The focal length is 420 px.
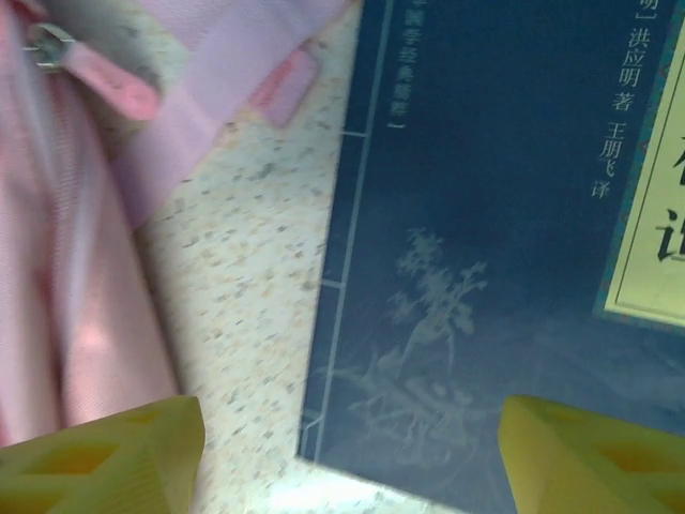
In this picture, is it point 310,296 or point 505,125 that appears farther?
point 310,296

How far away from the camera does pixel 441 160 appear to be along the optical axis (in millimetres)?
128

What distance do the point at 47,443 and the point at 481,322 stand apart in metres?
0.112

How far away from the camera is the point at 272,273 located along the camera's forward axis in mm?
156

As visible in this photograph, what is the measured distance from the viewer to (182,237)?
0.162 m

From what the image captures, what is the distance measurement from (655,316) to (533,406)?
0.206 feet

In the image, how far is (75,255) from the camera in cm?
13.7

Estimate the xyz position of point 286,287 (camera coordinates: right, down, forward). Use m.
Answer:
(-0.021, 0.010, 0.155)

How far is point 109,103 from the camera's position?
0.161 metres

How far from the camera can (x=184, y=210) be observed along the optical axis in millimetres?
161

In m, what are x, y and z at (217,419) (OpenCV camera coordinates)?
(-0.052, 0.065, 0.171)

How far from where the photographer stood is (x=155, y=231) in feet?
0.541

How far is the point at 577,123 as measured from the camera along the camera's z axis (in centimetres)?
11.6

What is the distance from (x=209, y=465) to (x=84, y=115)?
0.144 meters

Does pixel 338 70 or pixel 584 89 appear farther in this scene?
pixel 338 70

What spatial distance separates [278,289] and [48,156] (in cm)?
8.7

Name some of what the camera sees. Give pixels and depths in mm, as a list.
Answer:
- pink strap [215, 102]: 152 mm

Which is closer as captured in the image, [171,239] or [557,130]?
[557,130]
